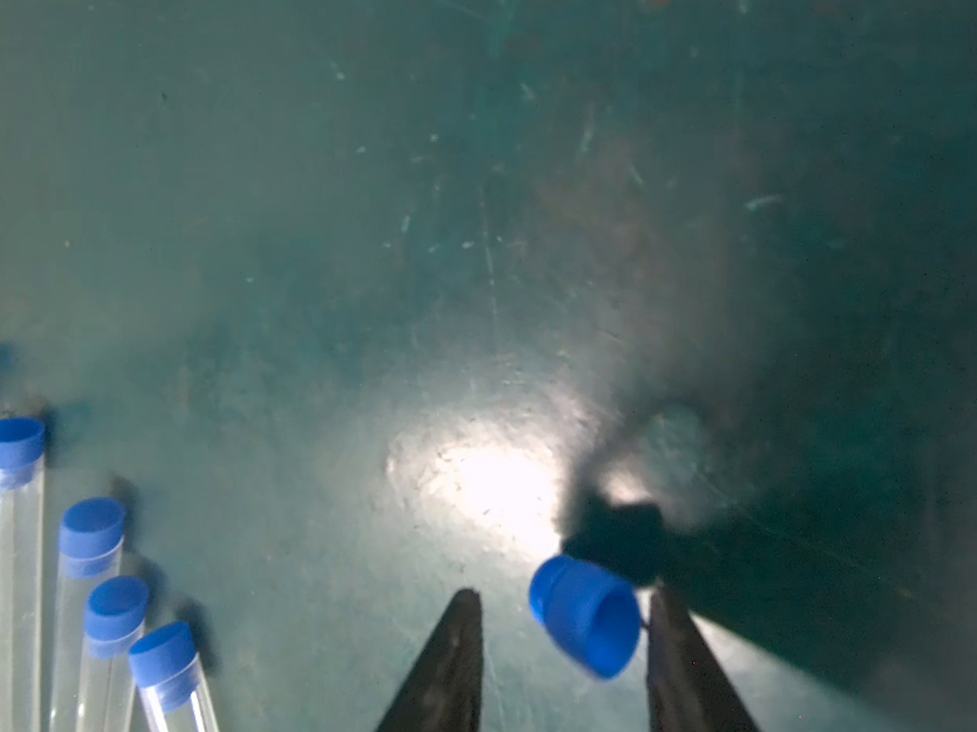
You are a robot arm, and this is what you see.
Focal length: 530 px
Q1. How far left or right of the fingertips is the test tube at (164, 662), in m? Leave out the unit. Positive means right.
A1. -0.117

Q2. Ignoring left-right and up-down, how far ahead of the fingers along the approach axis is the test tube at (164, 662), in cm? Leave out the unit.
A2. 3.6

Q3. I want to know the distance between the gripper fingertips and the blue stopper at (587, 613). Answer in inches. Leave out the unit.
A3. 0.4

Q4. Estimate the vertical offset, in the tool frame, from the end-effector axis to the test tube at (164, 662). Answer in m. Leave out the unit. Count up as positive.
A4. -0.069

